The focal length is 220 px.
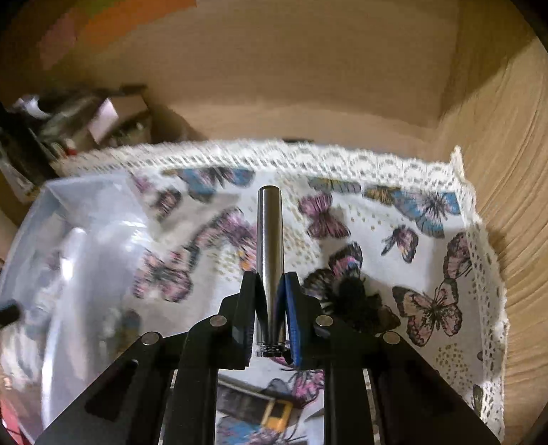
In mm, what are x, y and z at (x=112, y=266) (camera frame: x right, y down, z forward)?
(-161, 43, 174)

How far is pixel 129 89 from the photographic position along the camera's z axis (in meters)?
0.228

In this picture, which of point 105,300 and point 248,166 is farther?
point 248,166

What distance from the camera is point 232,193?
22.1 cm

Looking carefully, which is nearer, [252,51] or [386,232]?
[386,232]

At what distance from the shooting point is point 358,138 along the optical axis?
278mm

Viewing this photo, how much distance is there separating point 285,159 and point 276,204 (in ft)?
0.359

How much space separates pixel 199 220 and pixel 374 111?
9.98 inches

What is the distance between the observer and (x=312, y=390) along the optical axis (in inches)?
4.49

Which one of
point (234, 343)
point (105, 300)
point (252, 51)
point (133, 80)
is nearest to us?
point (234, 343)

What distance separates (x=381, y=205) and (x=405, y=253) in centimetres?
5.6

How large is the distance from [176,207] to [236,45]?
209 millimetres

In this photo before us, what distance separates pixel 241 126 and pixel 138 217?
19.5 centimetres

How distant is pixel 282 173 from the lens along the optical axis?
0.230 m

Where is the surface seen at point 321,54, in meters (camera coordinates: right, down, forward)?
(0.057, -0.197, 0.199)

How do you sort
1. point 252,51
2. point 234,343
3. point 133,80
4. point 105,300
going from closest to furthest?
point 234,343 → point 105,300 → point 252,51 → point 133,80

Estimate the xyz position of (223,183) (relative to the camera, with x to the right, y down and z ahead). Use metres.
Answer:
(-0.053, -0.042, 0.228)

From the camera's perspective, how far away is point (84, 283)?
0.160 metres

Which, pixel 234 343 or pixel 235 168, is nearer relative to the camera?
pixel 234 343

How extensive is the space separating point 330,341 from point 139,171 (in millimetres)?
291

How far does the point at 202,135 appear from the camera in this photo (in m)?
0.312

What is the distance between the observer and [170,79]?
0.785ft

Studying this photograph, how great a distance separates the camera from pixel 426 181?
0.660ft
